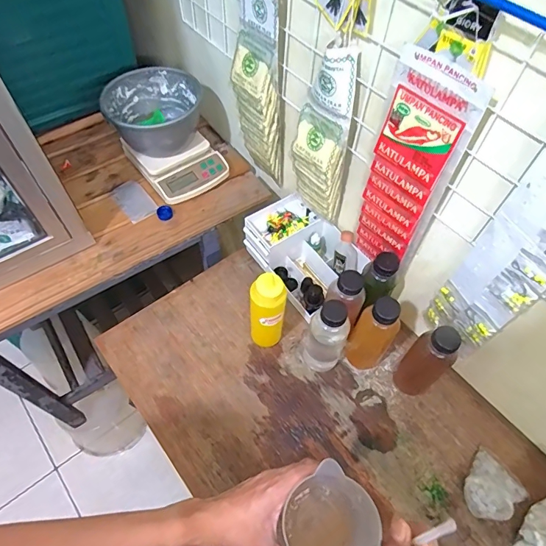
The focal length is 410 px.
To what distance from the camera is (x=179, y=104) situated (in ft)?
3.024

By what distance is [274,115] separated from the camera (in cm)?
74.9

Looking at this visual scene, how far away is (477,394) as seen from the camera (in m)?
0.754

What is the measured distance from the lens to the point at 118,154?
95.0cm

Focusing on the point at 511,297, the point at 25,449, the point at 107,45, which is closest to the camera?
the point at 511,297

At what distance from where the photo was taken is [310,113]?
65.6 centimetres

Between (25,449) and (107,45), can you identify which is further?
(25,449)

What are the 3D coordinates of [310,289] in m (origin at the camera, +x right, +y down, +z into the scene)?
(0.073, 0.032, 0.789)

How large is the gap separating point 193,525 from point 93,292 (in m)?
0.534

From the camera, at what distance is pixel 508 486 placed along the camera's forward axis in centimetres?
65.7

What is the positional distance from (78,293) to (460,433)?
0.730 meters

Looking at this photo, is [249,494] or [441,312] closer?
[249,494]

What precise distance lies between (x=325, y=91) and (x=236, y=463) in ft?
1.974

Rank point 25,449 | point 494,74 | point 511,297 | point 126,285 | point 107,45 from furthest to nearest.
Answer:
point 126,285
point 25,449
point 107,45
point 511,297
point 494,74

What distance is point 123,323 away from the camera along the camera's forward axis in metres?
0.808

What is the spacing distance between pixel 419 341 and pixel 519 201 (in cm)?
27.3

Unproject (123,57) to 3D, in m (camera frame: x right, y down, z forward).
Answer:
(-0.358, -0.515, 0.990)

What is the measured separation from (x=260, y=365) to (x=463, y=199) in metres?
0.446

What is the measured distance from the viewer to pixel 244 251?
896 millimetres

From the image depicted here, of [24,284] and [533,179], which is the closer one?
[533,179]

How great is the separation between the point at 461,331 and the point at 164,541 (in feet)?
1.620

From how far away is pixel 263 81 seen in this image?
69.0cm

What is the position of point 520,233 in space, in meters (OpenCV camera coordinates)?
(0.291, -0.046, 0.481)
